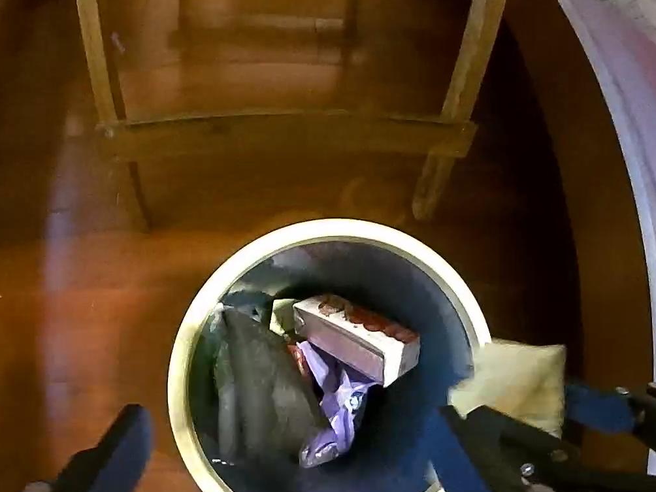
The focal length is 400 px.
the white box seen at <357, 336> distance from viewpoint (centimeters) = 35.4
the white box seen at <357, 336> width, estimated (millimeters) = 54
